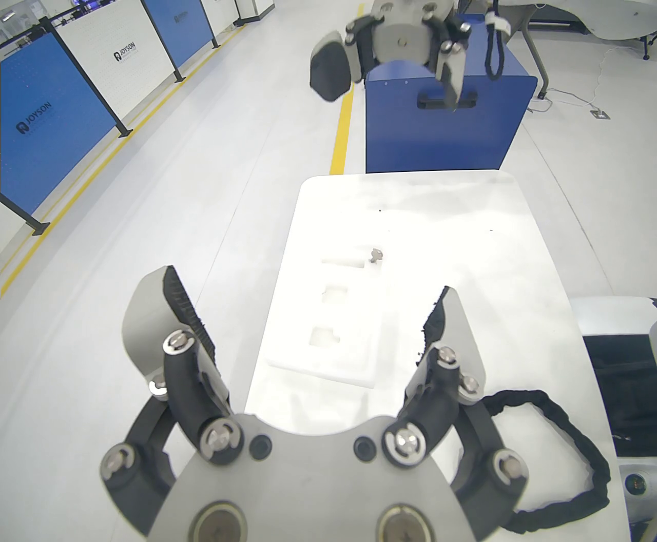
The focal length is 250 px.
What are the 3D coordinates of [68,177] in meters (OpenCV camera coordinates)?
(-2.460, -0.977, 2.275)

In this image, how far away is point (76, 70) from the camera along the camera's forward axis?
2113mm

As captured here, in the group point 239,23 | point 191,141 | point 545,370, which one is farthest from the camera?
point 239,23

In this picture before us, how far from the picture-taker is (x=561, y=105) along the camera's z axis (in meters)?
1.763

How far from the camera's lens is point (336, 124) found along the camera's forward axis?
6.700 ft

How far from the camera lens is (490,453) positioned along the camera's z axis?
6.1cm

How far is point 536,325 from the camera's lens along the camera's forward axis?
43.4cm

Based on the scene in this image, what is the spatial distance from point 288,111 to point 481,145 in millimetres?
2143

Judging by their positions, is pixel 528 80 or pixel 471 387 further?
pixel 528 80

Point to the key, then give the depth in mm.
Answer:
(376, 254), 534 mm

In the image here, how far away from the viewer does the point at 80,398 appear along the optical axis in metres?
1.135

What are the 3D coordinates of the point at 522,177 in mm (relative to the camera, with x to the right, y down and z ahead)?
(1292, -607, 1451)

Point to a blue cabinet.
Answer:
[441,123]

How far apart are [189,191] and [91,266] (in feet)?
2.837

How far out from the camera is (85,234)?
1831 mm

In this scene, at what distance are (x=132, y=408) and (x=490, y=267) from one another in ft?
4.847

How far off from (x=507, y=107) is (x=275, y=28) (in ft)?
17.293

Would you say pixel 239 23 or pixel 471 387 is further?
pixel 239 23

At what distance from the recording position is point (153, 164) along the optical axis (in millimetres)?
2218
